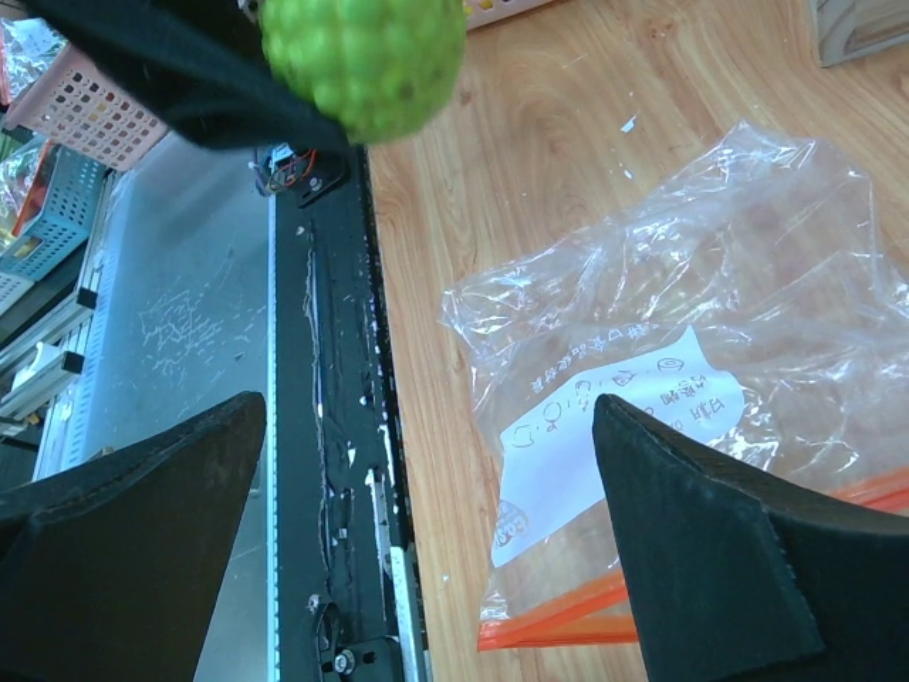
How far away from the fingertips is the green leafy ball?
Answer:
approximately 11.8 cm
How far away from the fingertips is the bag at (736,304)?
Answer:
approximately 22.6 cm
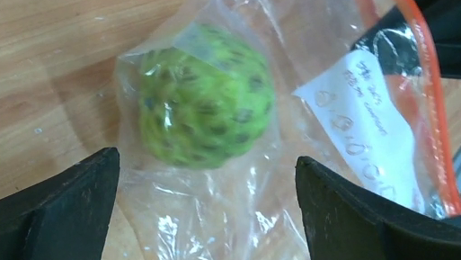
How far away from the fingertips is the green leafy ball?
Answer:
approximately 3.2 cm
How far away from the fingertips is the bag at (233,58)?
Answer:
approximately 5.3 cm
